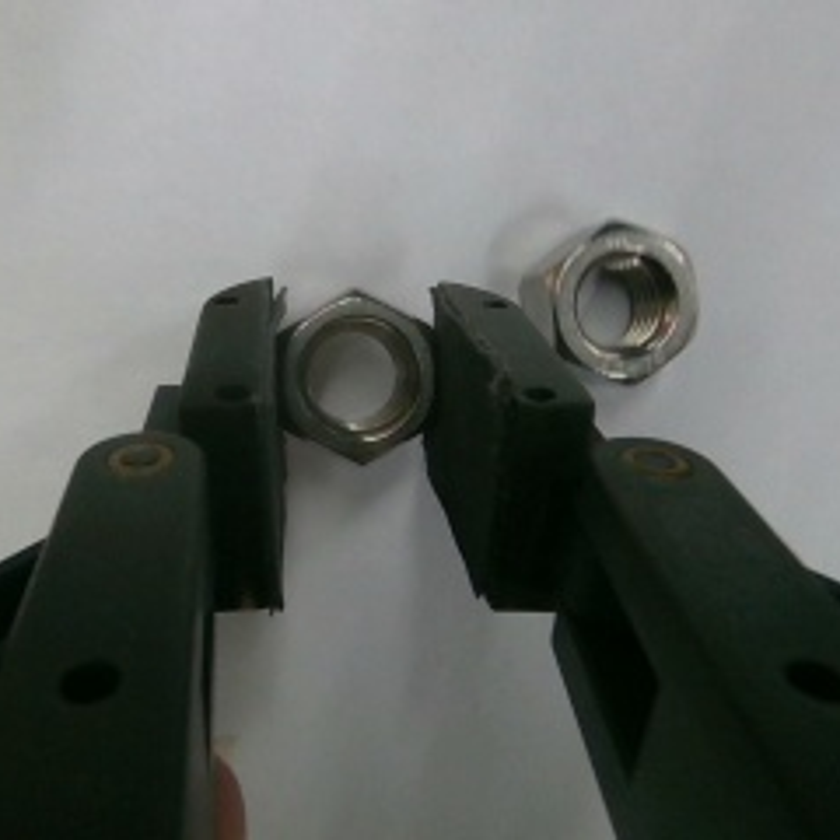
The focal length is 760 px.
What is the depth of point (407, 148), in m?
0.116
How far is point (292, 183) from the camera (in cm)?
11.5
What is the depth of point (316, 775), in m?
0.120
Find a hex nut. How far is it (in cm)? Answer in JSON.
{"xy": [358, 439], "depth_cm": 9.7}
